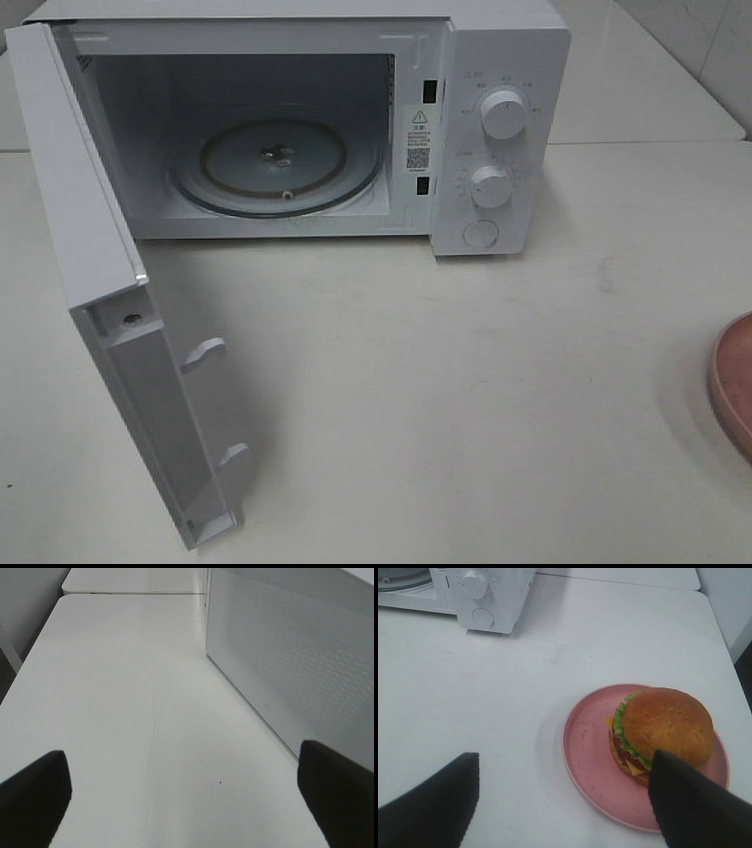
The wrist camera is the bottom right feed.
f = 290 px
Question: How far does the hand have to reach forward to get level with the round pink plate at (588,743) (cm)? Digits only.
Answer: 24.1

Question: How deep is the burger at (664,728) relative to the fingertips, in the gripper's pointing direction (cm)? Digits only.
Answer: 16.9

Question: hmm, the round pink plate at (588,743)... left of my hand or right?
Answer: right

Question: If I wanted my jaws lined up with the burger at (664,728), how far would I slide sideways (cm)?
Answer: right by 10.7

